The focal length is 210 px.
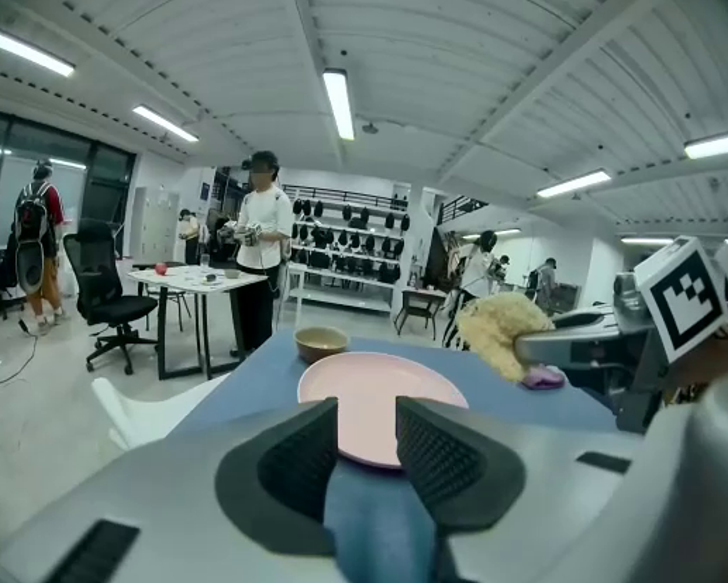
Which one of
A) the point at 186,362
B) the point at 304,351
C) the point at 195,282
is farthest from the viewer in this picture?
the point at 186,362

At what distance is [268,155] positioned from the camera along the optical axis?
129.7cm

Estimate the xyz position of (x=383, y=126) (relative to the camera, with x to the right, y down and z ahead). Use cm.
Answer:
(26.7, -225.5, 245.1)

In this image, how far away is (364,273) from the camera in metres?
3.590

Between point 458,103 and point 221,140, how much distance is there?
3698 mm

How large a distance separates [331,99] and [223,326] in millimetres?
2700

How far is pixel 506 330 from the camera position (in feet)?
0.632

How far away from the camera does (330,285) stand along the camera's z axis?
437.9 cm

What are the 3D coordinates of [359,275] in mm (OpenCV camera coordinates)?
(-72, -274, 3568)

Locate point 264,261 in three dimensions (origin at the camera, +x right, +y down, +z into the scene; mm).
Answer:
(-744, -226, 1488)

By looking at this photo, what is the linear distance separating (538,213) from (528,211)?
26.3 centimetres

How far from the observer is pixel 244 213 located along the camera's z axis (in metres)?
1.455

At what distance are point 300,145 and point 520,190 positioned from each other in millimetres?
4159

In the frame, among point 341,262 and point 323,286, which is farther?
point 323,286

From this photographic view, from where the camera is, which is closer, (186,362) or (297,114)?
(186,362)

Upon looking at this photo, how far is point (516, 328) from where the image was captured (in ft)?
0.619

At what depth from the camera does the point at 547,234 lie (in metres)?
3.894

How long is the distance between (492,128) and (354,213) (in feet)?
7.692

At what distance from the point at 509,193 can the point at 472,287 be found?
3.040 m

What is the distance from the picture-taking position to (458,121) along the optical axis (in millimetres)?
2038

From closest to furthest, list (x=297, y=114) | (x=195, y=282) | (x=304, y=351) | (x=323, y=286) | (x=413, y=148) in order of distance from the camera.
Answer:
(x=304, y=351) < (x=195, y=282) < (x=297, y=114) < (x=413, y=148) < (x=323, y=286)

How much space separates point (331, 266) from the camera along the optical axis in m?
3.569

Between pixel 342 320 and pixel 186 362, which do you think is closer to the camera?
pixel 186 362
